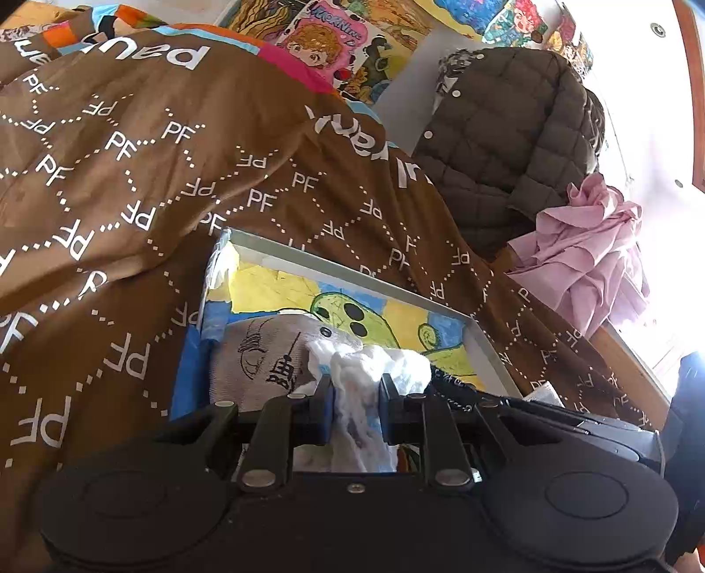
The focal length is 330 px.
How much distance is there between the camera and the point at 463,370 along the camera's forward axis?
39.9 centimetres

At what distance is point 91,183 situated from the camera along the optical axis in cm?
18.4

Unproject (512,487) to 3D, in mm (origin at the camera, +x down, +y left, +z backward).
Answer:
(36, -31, -53)

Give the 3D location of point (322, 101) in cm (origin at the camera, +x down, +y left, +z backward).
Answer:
(-33.3, 5.6, -46.6)

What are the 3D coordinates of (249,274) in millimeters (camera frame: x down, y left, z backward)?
(-28, 101, -300)

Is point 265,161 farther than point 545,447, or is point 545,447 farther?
point 265,161

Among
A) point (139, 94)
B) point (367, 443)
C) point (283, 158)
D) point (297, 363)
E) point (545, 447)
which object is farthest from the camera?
point (283, 158)

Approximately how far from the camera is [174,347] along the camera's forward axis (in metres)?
0.194

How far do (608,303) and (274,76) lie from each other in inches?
26.84

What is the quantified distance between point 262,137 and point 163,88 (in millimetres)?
146

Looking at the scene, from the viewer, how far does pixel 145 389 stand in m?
0.156

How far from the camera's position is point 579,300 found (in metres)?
0.477

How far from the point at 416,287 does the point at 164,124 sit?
1.212ft

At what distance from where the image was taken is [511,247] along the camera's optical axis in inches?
24.13

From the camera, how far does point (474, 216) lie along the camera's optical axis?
67.5 centimetres

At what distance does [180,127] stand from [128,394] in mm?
281

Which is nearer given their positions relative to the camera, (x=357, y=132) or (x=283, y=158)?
(x=283, y=158)

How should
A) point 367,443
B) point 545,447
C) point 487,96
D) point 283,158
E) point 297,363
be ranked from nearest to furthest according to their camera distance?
point 545,447 → point 367,443 → point 297,363 → point 283,158 → point 487,96

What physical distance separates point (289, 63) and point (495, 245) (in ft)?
1.807

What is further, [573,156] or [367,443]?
[573,156]

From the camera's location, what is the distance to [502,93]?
0.622 meters

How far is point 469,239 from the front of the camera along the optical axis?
0.691 m

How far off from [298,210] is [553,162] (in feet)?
1.910
